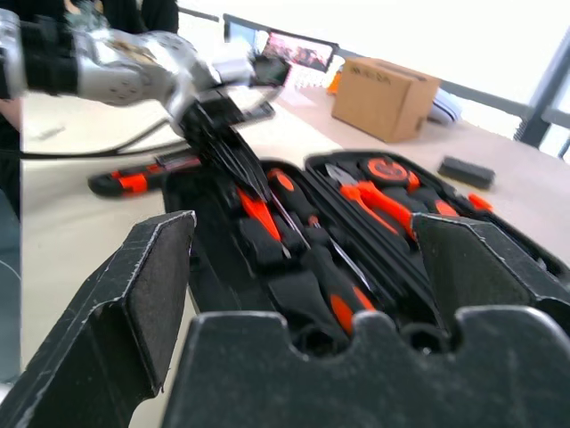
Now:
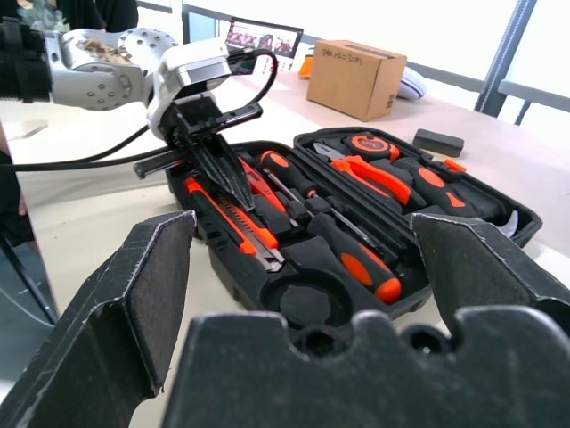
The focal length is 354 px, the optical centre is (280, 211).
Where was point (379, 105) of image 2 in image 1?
[406, 128]
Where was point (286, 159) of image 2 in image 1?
[293, 180]
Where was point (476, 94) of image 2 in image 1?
[519, 120]
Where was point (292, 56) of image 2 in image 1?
[325, 71]
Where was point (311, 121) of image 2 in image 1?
[330, 140]
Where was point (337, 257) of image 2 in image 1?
[325, 299]
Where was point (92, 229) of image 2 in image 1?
[78, 240]
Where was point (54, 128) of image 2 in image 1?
[70, 132]
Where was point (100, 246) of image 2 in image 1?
[82, 259]
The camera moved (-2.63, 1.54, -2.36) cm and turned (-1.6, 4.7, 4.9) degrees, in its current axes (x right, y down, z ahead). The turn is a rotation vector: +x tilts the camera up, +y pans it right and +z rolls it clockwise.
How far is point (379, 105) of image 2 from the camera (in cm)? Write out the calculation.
Same point in image 1: (406, 128)
Lens distortion: small
With the camera's turn undone = (406, 128) rotated by (1.6, -4.7, -4.9) degrees = (367, 111)
Shift in x = 367 - 379 = -12 px
Pixels from centre = 367 - 280 = 87 px
Depth = (focal length * move right - pixels from centre * move ahead) / shift = (354 * (-2.63) - 87 * (-2.36)) / (-12) = (-931.02 - (-205.32)) / (-12) = -725.7 / (-12) = 60.5 cm
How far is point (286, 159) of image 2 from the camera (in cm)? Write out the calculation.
Same point in image 1: (293, 180)
Lens distortion: small
With the camera's turn undone = (293, 180) rotated by (1.6, -4.7, -4.9) degrees = (261, 170)
Shift in x = 261 - 286 = -25 px
Pixels from centre = 261 - 280 = -19 px
Depth = (focal length * move right - pixels from centre * move ahead) / shift = (354 * (-2.63) - (-19) * (-2.36)) / (-25) = (-931.02 - 44.84) / (-25) = -975.86 / (-25) = 39.0 cm
